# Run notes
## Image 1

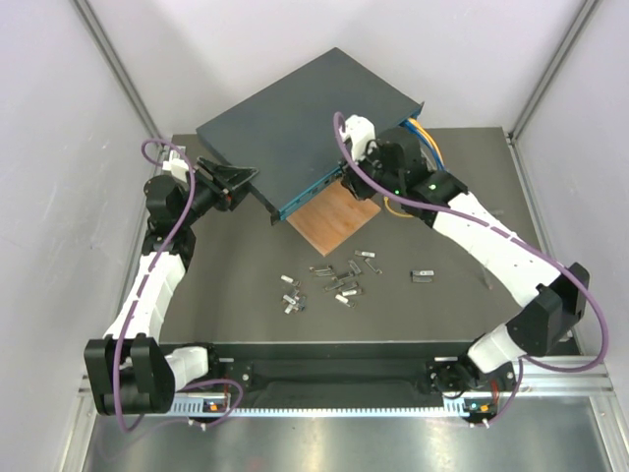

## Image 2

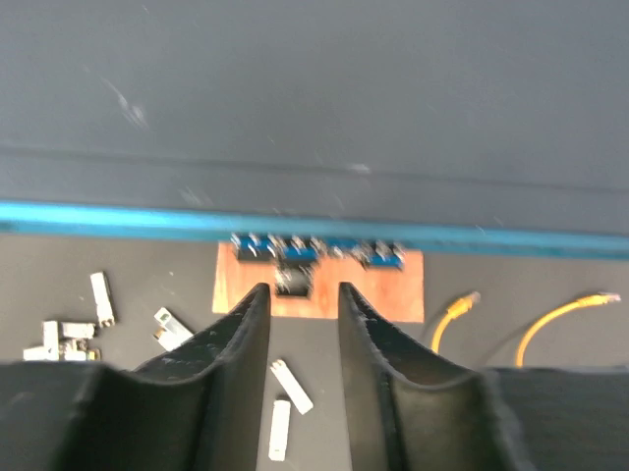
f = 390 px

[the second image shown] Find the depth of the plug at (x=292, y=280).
about 140 millimetres
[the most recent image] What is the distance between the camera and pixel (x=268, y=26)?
about 127 millimetres
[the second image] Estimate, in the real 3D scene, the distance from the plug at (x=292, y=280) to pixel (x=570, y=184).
about 103 millimetres
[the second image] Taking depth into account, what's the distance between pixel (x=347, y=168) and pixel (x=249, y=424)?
about 79 millimetres
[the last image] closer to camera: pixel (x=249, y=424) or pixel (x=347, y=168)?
pixel (x=249, y=424)
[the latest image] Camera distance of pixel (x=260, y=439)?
about 379 millimetres
